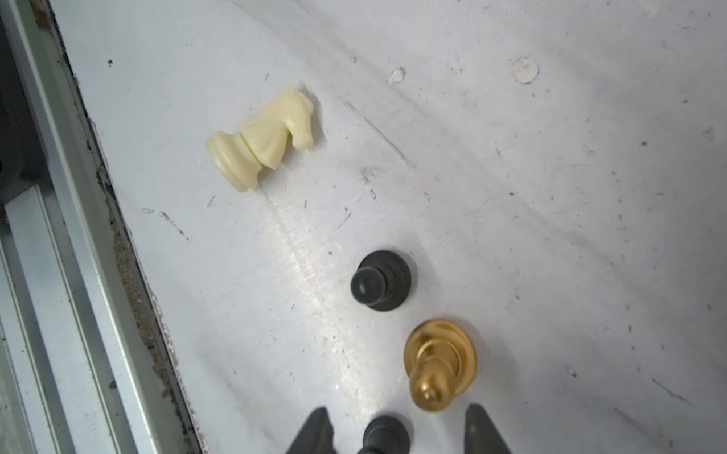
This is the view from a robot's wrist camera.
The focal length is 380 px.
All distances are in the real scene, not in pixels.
<question>Find the distance between point (236, 305) and point (434, 57).</question>
<answer>About 4.8 in.</answer>
<question>Work out which of point (209, 243) and point (510, 245) is closer to the camera.</question>
<answer>Point (510, 245) sits closer.</answer>
<question>Depth to point (434, 57), please.</question>
<answer>Depth: 5.8 in.</answer>
<question>Can you tell how far point (150, 17) is from the camera?</question>
<answer>Close to 7.3 in.</answer>
<question>Which is at a greater distance from the camera, point (236, 305) or point (682, 442)?</question>
<answer>It's point (236, 305).</answer>
<question>Estimate the distance from the camera to point (333, 137).</question>
<answer>Roughly 6.1 in from the viewpoint.</answer>
<question>Estimate the real-world distance between point (333, 137) and point (682, 442).</question>
<answer>I'd say 6.1 in.</answer>
